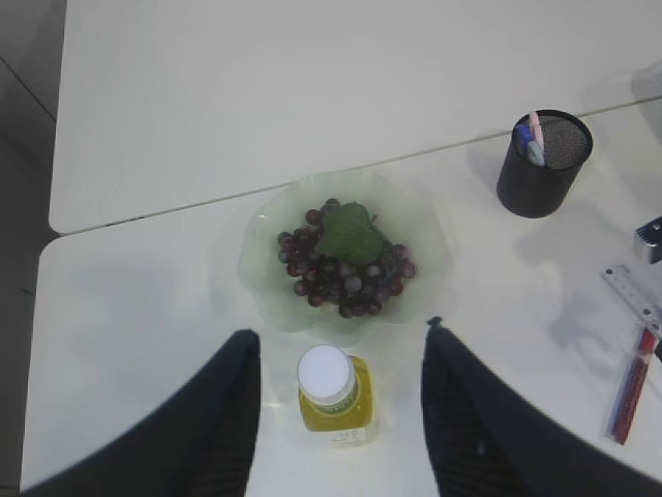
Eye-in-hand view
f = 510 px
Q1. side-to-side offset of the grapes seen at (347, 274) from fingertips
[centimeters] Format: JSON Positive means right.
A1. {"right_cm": 1.3}

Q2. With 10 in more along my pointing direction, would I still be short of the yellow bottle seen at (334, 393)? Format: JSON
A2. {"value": false}

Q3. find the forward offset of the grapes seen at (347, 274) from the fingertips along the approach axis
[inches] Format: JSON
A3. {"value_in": 16.0}

